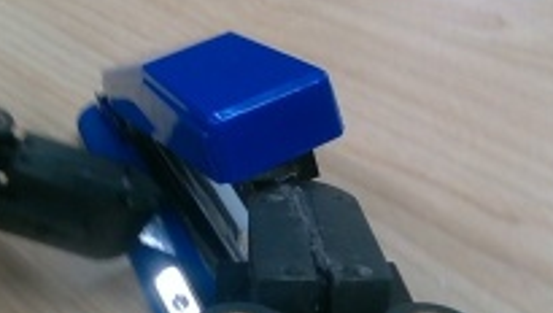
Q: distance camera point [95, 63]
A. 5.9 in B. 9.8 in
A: B. 9.8 in
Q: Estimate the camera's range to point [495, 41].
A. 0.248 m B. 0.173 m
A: A. 0.248 m
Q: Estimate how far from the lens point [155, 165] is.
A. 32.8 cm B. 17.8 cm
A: B. 17.8 cm
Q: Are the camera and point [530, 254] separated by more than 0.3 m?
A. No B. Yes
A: A. No
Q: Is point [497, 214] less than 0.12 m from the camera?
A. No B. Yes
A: A. No
